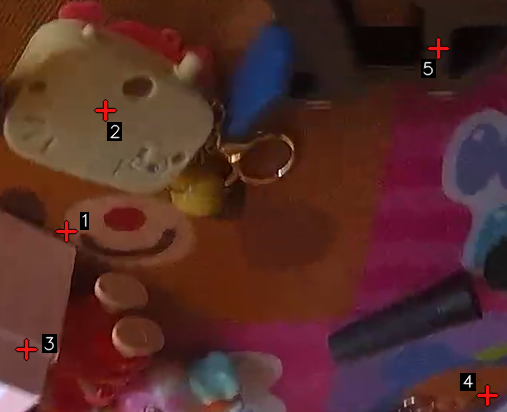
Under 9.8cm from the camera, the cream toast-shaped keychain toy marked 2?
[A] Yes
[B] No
B
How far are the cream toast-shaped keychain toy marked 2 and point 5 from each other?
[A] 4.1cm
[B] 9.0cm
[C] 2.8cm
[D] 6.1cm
B
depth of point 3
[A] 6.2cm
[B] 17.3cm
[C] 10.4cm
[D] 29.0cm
B
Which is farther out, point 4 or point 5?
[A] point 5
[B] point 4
B
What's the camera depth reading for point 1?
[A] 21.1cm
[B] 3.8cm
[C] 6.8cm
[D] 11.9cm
A
